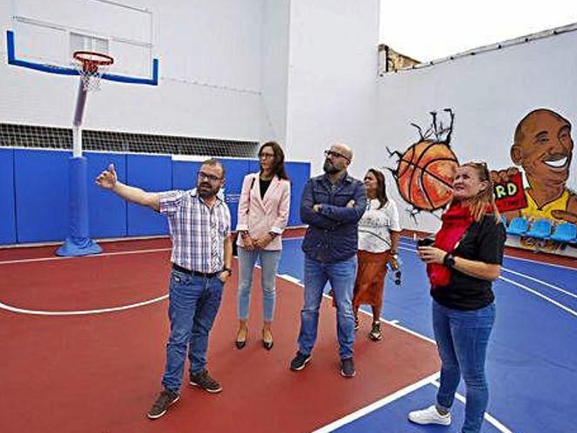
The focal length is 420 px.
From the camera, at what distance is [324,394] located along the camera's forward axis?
3.19m

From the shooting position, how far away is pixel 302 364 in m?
3.59

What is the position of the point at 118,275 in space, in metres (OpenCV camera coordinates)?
(-2.65, 0.93, 6.54)

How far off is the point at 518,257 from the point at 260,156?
753 cm

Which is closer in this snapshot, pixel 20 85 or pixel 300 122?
pixel 20 85

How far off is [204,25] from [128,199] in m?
10.5

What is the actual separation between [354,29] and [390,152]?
166 inches

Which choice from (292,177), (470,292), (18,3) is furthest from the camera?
(292,177)

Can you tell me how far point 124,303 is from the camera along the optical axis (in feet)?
17.0

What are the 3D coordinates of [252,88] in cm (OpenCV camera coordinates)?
(-113, -397, 1299)

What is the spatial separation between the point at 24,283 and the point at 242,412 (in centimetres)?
461

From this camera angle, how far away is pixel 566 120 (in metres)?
9.09

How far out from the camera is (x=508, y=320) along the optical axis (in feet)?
16.4

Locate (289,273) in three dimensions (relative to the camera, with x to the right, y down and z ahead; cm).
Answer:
(2, 96, 703)

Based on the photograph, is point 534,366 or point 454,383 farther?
point 534,366

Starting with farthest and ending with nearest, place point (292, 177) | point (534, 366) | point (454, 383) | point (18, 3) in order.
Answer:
point (292, 177)
point (18, 3)
point (534, 366)
point (454, 383)

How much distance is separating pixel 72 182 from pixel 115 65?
3.75 metres

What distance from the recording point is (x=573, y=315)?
5.24m

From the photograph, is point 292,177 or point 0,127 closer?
point 0,127

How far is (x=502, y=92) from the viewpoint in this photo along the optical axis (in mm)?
10264

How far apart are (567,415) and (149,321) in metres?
3.91

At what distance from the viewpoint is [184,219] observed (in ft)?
9.27

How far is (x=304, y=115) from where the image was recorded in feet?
41.9
